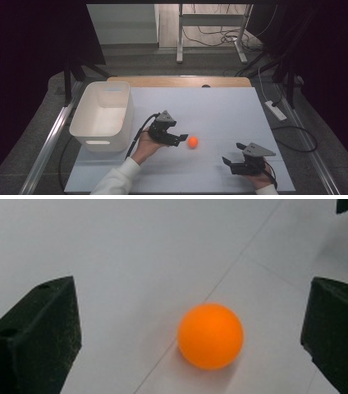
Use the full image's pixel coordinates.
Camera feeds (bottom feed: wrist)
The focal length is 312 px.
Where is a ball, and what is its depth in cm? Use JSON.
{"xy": [211, 337], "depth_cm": 17.4}
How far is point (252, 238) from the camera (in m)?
0.28
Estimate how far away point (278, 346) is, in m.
0.22
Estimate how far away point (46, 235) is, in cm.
23.7
